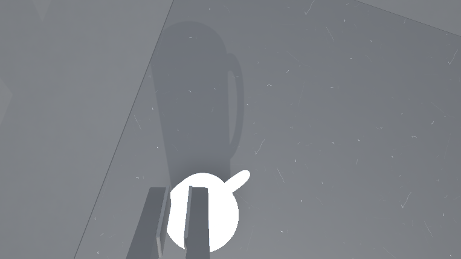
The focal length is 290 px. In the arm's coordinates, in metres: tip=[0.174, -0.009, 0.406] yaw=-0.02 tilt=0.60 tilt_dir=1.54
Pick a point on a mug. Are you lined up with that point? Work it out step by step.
Mug: pixel (217, 207)
Spot straight below the gripper: (202, 168)
Offset right in the picture ≈ 0.025 m
Offset up in the picture ≈ -0.063 m
Picture right, in the arm's axes = (cos(yaw), sin(yaw)) = (cos(-0.02), sin(-0.02)) = (1.000, -0.020)
Picture up, in the arm's axes = (-sin(yaw), cos(yaw)) = (0.020, 1.000)
Move = offset right × picture right + offset up × picture up = 0.025 × (1.000, -0.020) + (-0.063) × (0.020, 1.000) = (0.024, -0.064) m
New position = tip + move = (0.174, -0.009) + (0.024, -0.064) = (0.198, -0.073) m
Length of the move = √(0.024² + (-0.064)²) = 0.068 m
Lined up (within 0.02 m)? 0.068 ≥ 0.02, so no
